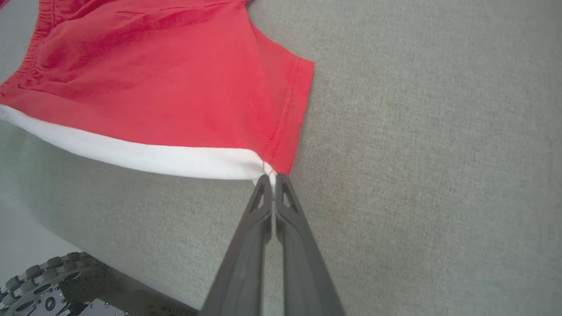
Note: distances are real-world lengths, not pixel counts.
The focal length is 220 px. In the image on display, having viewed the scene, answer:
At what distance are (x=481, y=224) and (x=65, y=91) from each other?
1.289 ft

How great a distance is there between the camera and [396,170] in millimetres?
166

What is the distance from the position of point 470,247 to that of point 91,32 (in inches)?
15.57

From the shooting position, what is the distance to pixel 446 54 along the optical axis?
18.6 centimetres

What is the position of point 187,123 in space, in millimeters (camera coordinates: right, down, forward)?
(-82, -44, 187)

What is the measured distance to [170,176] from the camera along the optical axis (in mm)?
189

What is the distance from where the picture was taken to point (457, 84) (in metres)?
0.177

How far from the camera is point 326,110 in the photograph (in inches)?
7.17

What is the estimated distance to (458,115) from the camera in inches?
6.72

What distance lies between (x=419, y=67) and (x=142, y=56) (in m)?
0.266

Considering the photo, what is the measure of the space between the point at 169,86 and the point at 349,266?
22.2 cm

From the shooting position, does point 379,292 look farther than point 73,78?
No

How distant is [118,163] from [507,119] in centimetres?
32.8

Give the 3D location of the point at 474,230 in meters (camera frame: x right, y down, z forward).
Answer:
(0.141, 0.041, 0.151)

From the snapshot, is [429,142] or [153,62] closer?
[429,142]

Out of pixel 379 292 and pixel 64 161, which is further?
pixel 64 161

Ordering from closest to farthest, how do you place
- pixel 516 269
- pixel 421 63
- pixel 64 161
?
1. pixel 516 269
2. pixel 421 63
3. pixel 64 161

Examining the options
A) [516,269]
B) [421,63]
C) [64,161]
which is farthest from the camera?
[64,161]

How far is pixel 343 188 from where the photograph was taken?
16.8cm

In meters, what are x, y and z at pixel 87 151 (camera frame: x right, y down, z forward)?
(-0.170, -0.019, 0.181)

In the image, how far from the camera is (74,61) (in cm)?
21.9

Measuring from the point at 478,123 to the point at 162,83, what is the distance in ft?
0.919

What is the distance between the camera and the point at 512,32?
0.189 meters
